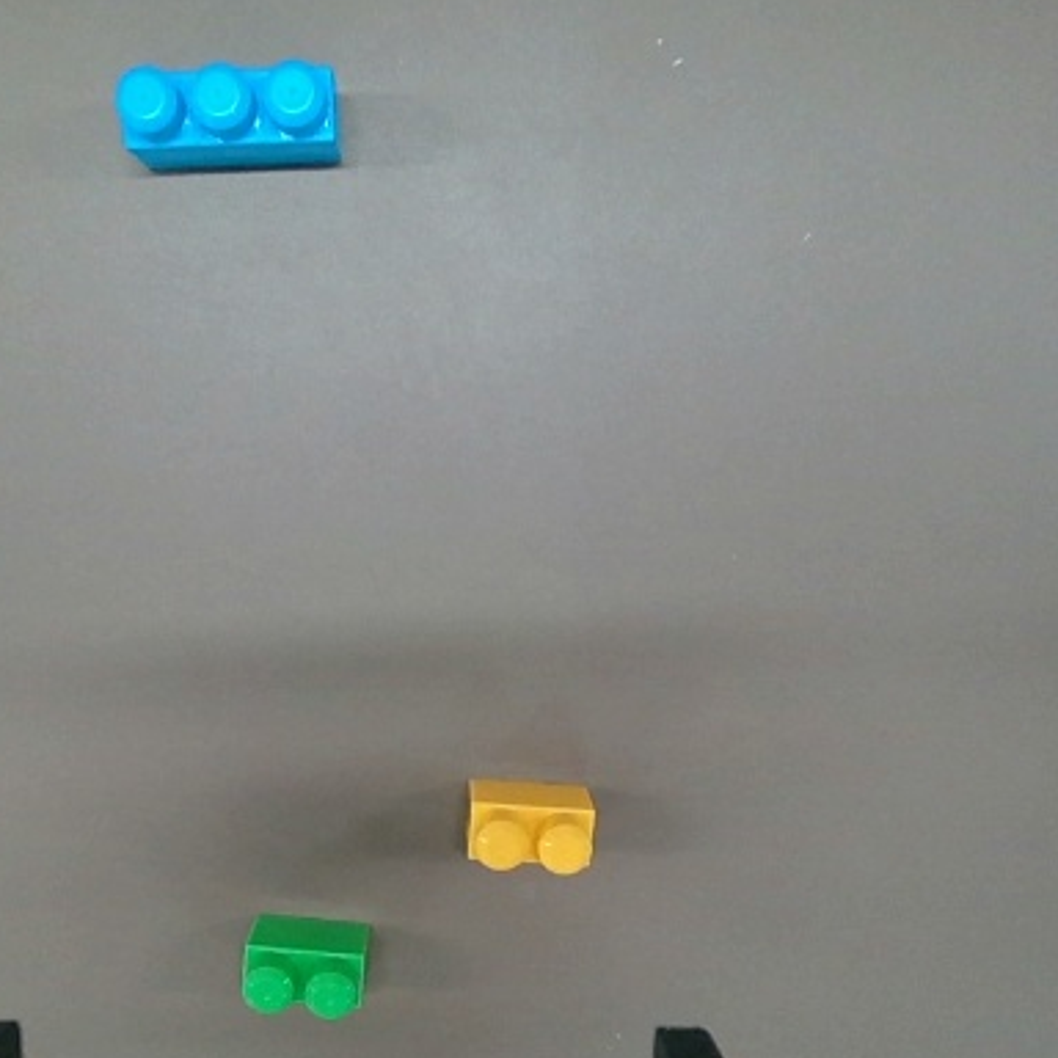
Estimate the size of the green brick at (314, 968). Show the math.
Real span ~ 6.3 cm
Edges: (243, 961), (364, 973)
Apparent span = sqrt((364 - 243)**2 + (973 - 961)**2) = 122 px
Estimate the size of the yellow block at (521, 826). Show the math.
Real span ~ 6.1 cm
Edges: (469, 822), (593, 832)
Apparent span = sqrt((593 - 469)**2 + (832 - 822)**2) = 124 px
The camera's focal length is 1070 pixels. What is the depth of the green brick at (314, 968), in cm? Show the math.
Depth = focal length * real span / apparent span = 1070 * 6.3 / 122 = 55.3 cm
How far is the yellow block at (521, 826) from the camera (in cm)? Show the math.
Depth = focal length * real span / apparent span = 1070 * 6.1 / 124 = 52.6 cm
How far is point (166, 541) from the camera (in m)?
0.542
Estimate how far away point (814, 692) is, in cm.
55.7
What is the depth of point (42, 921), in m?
0.587
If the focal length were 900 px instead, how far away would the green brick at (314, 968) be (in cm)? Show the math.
Depth = focal length * real span / apparent span = 900 * 6.3 / 122 = 46.5 cm
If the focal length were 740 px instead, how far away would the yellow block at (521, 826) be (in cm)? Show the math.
Depth = focal length * real span / apparent span = 740 * 6.1 / 124 = 36.4 cm
